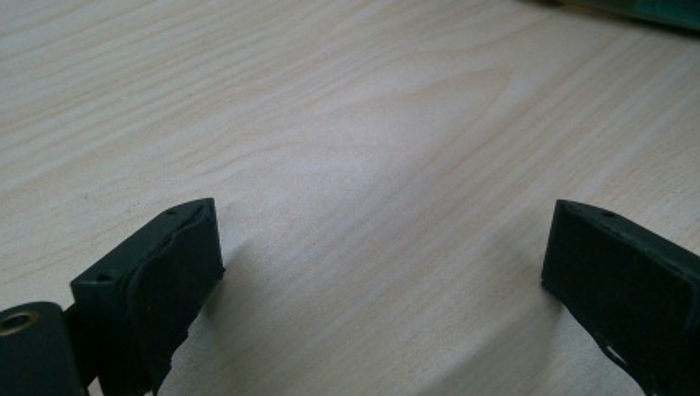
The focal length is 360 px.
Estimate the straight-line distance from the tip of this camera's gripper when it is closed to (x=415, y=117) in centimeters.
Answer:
3.8

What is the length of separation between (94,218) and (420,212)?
0.319 feet

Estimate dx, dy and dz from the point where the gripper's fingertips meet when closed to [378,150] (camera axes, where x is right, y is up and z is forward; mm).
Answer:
(0, 23, 3)

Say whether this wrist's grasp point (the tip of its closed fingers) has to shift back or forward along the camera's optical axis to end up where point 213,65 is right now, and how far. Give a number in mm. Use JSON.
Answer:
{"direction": "forward", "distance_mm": 21}

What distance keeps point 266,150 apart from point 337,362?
0.221ft

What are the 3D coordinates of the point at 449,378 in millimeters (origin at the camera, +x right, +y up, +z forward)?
(24, -44, 87)

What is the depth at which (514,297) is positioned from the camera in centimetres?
9.5

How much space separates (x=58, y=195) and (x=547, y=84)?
16.8cm

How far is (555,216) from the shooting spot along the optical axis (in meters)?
0.08

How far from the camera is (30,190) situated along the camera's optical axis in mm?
111

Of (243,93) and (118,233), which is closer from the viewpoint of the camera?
(118,233)

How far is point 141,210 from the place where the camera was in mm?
108

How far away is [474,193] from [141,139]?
0.11 metres

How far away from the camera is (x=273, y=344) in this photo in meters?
0.09

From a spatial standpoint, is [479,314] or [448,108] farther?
[448,108]

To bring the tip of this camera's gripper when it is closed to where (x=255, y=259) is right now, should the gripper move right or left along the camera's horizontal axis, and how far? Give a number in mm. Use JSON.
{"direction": "left", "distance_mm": 36}

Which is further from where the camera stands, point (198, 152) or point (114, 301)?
point (198, 152)

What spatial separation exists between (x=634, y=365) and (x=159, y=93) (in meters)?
0.15

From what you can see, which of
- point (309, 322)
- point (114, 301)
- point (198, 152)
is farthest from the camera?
point (198, 152)

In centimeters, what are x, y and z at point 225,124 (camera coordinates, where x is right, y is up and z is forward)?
(-4.2, 2.5, 12.2)

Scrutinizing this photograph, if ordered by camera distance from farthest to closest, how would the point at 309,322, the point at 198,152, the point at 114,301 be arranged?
the point at 198,152
the point at 309,322
the point at 114,301

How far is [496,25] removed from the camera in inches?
5.62

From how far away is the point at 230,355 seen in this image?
0.09 m

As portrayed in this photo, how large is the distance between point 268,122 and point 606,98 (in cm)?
11.9

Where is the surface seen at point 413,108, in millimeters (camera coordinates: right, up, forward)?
(22, 31, 124)

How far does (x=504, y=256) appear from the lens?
0.10 meters

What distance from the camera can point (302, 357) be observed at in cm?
8.9
